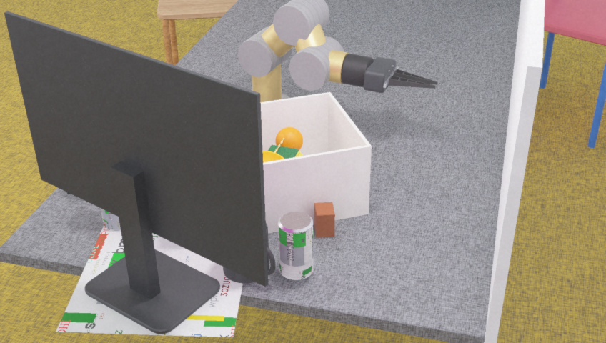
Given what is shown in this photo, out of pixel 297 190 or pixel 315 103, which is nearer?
pixel 297 190

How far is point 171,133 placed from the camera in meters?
1.252

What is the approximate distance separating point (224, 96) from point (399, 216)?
26.74 inches

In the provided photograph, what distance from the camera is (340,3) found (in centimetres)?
279.5

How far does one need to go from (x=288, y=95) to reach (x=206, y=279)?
81.3 centimetres

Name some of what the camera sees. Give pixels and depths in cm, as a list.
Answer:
- monitor [147,164]: 132.7 cm

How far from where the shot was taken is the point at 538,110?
11.214 feet

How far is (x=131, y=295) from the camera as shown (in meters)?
1.476

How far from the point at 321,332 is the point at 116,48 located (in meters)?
1.278

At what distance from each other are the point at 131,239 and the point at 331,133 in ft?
2.011

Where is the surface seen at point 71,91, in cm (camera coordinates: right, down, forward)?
(-40.1, -13.8, 136.5)

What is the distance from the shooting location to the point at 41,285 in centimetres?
246.7

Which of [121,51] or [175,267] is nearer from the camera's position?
[121,51]

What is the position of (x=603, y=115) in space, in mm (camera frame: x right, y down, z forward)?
(1284, -240, 3374)

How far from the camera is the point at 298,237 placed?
1.464 metres

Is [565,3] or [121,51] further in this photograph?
[565,3]

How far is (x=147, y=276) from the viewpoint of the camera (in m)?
1.436

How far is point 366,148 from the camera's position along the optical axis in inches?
63.67
